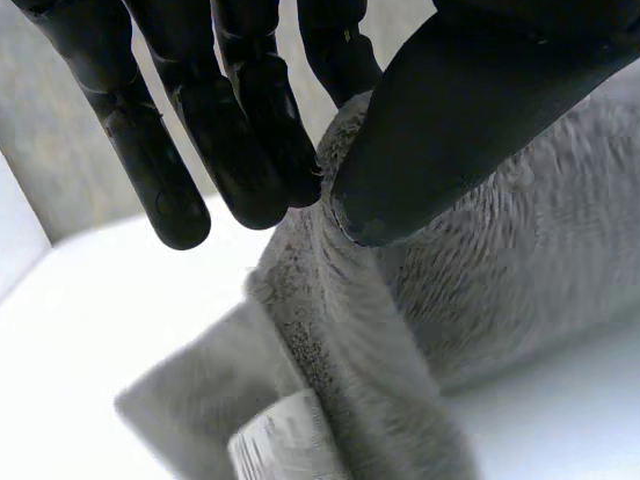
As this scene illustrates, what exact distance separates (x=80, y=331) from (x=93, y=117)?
35.5 cm

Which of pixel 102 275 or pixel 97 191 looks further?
pixel 97 191

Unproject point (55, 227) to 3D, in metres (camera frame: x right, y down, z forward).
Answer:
(-0.418, -0.019, 0.707)

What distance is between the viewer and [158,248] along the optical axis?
582 mm

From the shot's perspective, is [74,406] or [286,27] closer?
[74,406]

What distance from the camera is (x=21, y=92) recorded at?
2.051 feet

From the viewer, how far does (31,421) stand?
339 mm

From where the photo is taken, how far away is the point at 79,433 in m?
0.32

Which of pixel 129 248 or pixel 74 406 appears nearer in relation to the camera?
pixel 74 406

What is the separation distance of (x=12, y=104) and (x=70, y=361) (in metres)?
0.43

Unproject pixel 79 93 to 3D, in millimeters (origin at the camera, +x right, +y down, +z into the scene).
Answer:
(-345, -210, 639)

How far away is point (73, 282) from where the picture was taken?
1.812 ft

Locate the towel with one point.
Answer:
(405,300)

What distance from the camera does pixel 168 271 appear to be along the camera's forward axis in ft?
1.69

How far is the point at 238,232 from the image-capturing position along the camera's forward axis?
1.869 ft

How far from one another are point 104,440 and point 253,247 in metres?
0.26

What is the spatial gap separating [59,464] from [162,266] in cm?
26.7

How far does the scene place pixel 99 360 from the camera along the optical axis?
0.39 m
